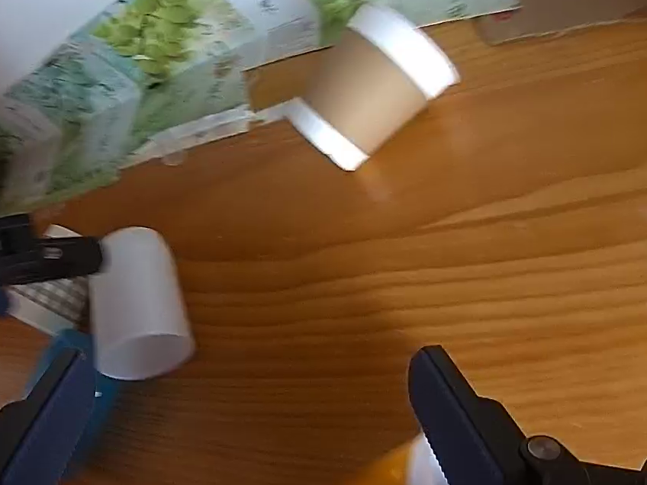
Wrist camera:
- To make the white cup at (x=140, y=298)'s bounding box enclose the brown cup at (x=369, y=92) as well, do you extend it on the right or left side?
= right
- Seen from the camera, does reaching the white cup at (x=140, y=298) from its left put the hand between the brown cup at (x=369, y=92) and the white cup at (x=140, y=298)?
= no
